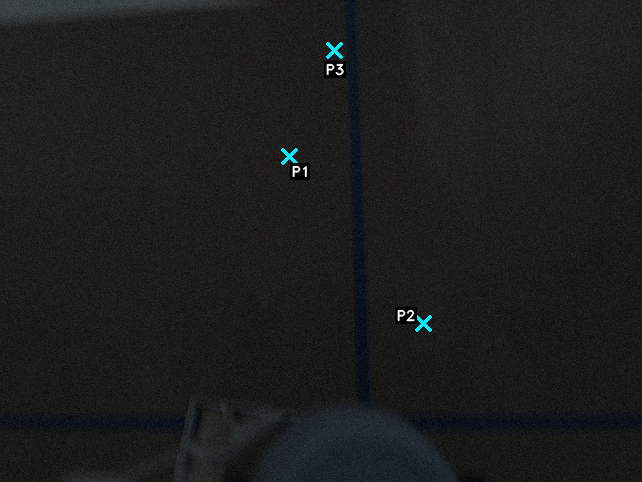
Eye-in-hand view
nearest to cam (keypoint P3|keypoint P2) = Keypoint P2
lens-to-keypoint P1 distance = 42.1 centimeters
